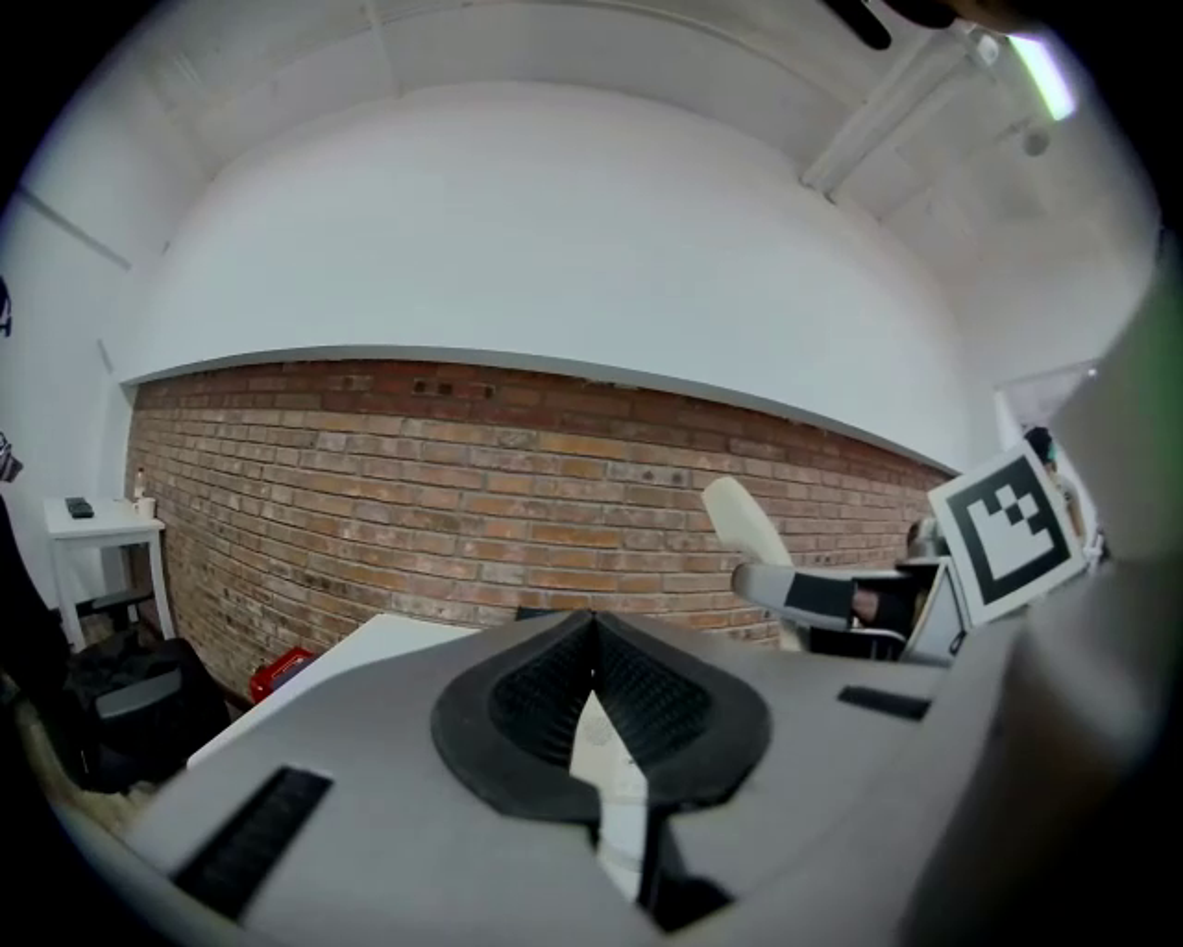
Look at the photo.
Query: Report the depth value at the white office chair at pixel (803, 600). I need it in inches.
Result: 5.0 inches
